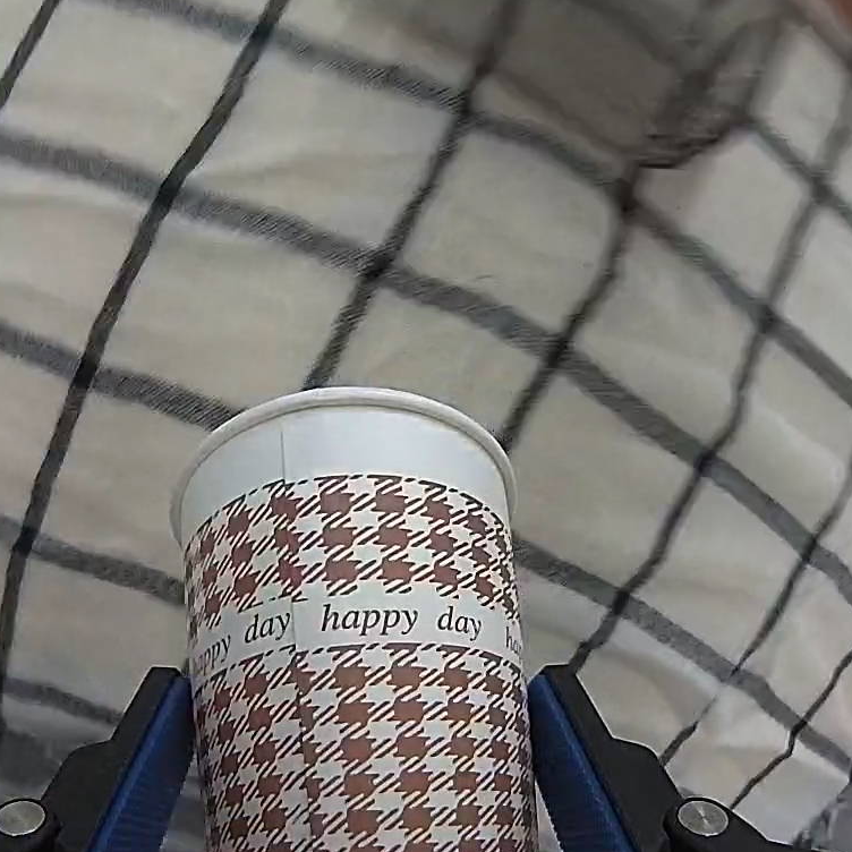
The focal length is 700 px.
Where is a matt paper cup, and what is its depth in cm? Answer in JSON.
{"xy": [361, 689], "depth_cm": 9.4}
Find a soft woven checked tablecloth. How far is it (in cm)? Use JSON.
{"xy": [124, 202], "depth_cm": 16.4}
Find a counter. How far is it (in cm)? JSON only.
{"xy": [10, 236], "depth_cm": 16.4}
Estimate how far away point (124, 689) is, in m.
0.206
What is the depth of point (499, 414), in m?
0.187
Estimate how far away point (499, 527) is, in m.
0.120
